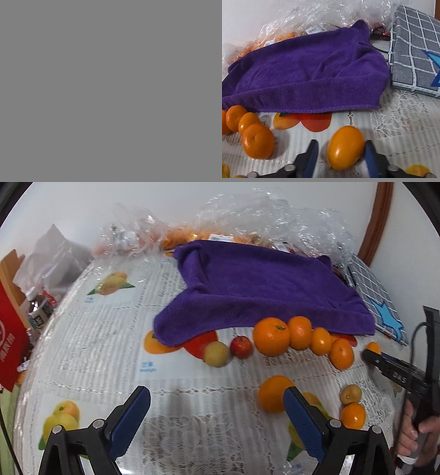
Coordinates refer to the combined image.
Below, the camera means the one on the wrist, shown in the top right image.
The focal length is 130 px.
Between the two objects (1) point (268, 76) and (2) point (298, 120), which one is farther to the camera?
(1) point (268, 76)

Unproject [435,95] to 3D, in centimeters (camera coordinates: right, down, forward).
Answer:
(14.6, 0.3, 13.9)

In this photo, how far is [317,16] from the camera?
0.346 meters

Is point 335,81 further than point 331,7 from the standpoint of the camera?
No

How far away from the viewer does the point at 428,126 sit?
11.6 cm

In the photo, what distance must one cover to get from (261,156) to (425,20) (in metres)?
0.444

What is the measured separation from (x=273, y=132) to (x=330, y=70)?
0.430 feet

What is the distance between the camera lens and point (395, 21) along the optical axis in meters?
0.252

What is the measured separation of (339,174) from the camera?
100 mm

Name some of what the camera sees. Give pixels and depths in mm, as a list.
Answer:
- counter (412,135): 114 mm
- orange (346,147): 97 mm
- grey checked mat (433,55): 189 mm

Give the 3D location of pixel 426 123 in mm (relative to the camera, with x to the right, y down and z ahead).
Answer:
(113, 37, 119)

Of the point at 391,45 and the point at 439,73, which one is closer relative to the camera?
the point at 439,73

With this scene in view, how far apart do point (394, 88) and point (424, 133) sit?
76 mm

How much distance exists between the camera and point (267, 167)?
0.113 metres

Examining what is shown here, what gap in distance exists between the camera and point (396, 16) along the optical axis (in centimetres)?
25.3

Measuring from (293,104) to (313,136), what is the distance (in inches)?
1.84

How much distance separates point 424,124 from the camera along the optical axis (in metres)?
0.119

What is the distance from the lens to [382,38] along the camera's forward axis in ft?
1.037
